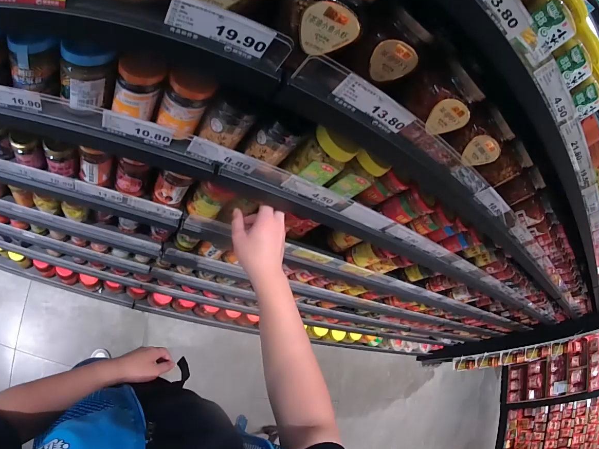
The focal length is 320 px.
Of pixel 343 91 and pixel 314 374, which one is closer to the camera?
pixel 343 91

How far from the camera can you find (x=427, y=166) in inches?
14.84

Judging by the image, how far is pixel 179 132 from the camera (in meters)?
0.346

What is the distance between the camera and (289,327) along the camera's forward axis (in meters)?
0.434

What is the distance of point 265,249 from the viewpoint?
0.454 metres

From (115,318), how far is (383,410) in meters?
1.845

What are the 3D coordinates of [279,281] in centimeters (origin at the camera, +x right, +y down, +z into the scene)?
(-2.9, 8.2, 45.5)

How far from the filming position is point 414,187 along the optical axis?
0.465 metres

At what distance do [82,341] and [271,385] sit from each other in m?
1.142

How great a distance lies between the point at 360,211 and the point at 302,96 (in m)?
0.253

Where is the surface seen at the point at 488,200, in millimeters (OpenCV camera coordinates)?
(296, -43, 424)

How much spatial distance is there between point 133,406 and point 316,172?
0.384m

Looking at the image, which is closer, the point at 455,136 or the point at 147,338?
the point at 455,136

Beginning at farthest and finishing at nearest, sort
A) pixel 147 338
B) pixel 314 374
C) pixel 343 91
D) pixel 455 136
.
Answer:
1. pixel 147 338
2. pixel 314 374
3. pixel 455 136
4. pixel 343 91

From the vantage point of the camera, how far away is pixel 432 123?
31.0cm

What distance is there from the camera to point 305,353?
43.1 centimetres

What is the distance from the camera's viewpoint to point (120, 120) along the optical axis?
12.36 inches

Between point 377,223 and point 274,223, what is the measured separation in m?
0.175

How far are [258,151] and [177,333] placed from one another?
123.2cm

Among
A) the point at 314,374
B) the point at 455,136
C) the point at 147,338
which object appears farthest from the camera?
the point at 147,338

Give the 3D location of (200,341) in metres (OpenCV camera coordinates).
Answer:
(-0.458, 0.557, 1.369)

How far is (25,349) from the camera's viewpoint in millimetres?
881
